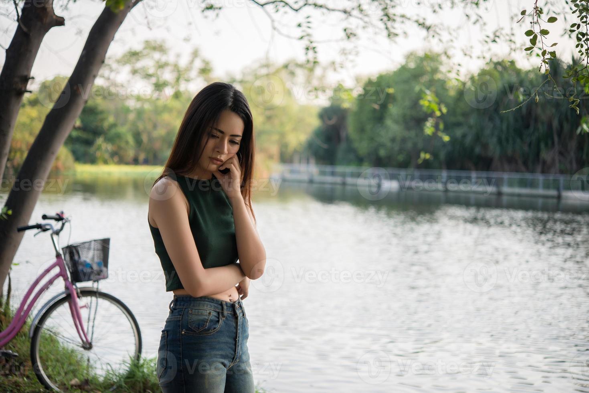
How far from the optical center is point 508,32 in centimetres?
549

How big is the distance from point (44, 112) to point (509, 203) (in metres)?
18.8

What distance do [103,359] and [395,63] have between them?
3.88 metres

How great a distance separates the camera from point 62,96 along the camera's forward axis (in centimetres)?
457

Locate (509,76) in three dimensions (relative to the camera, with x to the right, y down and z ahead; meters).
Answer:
(10.52, -5.89, 32.00)

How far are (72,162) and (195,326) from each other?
116ft

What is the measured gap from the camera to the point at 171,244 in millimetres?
1903

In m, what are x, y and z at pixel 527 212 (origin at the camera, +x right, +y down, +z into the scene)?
(7.67, 0.53, 21.50)

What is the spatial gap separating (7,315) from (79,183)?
1192 inches

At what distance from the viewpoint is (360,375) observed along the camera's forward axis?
543 cm

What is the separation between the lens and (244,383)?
6.79ft

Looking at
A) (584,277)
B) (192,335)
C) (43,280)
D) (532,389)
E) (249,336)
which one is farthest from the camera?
(584,277)

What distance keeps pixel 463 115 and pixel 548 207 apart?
19.6 metres

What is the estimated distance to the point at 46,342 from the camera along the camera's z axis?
4555mm

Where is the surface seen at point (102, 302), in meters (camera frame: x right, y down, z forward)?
(-1.19, 0.66, 4.06)

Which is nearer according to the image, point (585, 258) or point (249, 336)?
point (249, 336)

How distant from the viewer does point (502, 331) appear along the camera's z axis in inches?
273

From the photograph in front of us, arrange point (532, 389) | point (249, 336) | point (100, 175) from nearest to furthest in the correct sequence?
point (532, 389)
point (249, 336)
point (100, 175)

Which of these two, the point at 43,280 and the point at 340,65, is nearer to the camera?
the point at 340,65

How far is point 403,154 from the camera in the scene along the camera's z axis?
4641 centimetres

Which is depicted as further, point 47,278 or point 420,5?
point 47,278

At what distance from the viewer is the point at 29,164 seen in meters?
4.60

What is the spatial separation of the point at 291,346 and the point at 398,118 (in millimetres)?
39647
